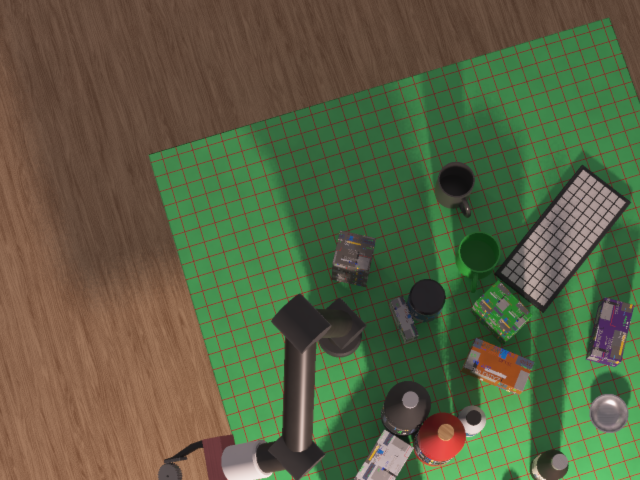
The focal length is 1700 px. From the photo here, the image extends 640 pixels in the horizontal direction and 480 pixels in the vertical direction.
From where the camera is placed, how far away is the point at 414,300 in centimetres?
343.3

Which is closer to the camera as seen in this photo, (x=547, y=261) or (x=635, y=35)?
(x=547, y=261)

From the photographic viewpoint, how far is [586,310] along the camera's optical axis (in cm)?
354.2

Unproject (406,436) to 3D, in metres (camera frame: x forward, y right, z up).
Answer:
(3.489, 0.177, -0.402)

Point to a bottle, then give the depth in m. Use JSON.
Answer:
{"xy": [405, 408], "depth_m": 3.216}

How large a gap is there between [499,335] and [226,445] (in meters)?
0.676

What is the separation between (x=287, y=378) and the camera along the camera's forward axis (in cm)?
292.2

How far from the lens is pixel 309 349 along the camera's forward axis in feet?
9.459

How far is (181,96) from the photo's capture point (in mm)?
4354

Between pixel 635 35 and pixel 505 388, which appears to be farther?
pixel 635 35

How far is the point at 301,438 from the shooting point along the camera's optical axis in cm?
297.9

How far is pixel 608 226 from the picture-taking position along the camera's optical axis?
11.688 feet

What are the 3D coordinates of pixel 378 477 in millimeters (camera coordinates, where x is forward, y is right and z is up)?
(3405, 117, -475)

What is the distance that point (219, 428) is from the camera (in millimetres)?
4189

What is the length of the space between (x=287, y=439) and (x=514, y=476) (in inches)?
26.73

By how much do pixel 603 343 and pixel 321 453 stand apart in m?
0.743

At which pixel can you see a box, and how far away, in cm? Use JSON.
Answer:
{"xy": [497, 366], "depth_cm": 344.2}

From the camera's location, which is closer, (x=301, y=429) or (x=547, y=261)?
(x=301, y=429)

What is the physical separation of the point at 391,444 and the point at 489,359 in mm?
262
